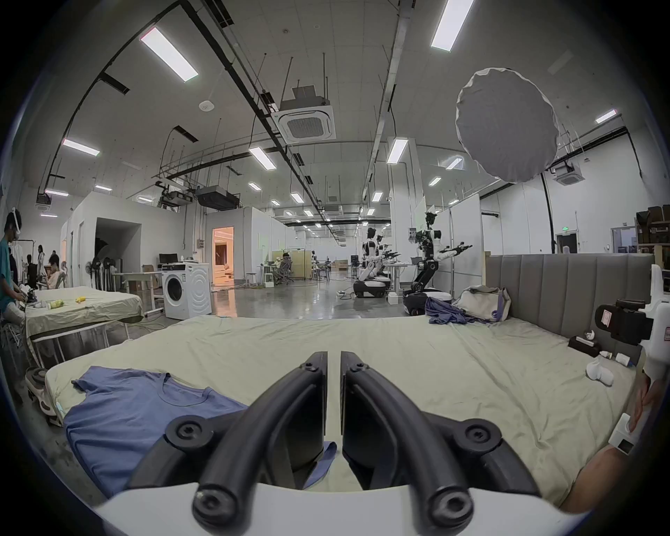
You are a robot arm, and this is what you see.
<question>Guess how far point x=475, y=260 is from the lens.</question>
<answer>It's about 253.5 cm away.</answer>
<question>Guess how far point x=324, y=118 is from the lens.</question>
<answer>It's about 276.4 cm away.</answer>
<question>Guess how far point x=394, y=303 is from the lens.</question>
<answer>It's about 364.0 cm away.</answer>
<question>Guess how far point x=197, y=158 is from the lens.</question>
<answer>It's about 547.8 cm away.</answer>
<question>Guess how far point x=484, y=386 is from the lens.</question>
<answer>It's about 36.2 cm away.</answer>
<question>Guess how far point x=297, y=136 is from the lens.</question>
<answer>It's about 326.9 cm away.</answer>
